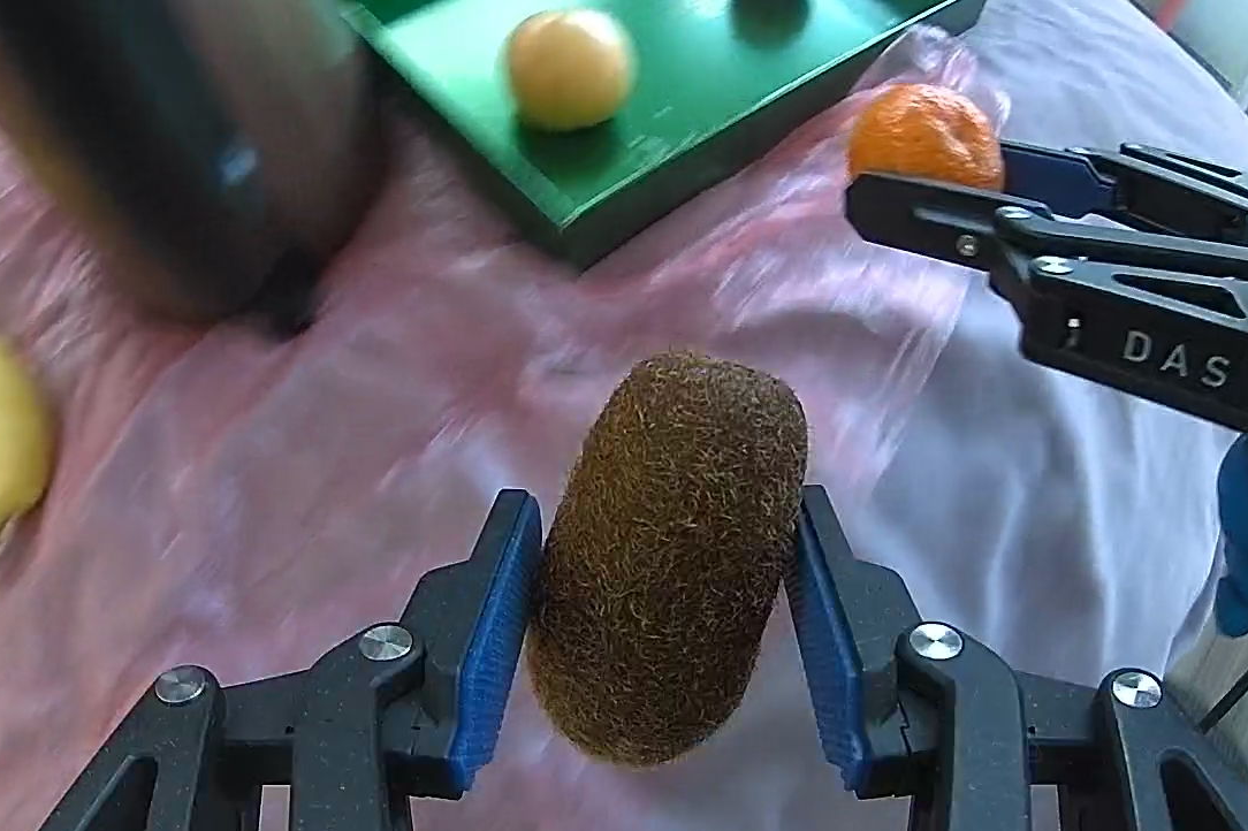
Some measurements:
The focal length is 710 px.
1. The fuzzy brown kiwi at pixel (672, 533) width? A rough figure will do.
3 centimeters
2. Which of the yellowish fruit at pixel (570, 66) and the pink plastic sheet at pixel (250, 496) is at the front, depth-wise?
the pink plastic sheet
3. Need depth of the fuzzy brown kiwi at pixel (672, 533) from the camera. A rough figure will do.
9 centimeters
